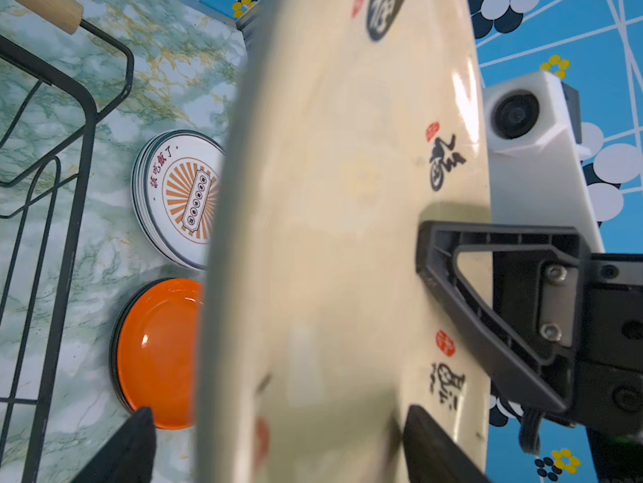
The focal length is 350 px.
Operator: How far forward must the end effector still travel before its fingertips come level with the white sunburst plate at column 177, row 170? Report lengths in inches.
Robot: The white sunburst plate at column 177, row 170: 14.8 inches.
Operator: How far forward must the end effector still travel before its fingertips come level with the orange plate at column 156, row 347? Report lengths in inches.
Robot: The orange plate at column 156, row 347: 9.1 inches.
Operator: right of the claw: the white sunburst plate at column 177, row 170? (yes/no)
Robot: No
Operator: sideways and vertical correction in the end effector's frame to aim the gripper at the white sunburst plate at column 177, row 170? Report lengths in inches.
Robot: The gripper should go 4.9 inches to the left and 2.4 inches down.
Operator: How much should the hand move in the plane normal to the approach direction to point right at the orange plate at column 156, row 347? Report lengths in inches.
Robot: The alignment correction needed for the orange plate at column 156, row 347 in the gripper's frame is 5.2 inches to the left and 8.0 inches down.
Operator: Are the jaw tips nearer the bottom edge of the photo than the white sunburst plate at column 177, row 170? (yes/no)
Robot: Yes.
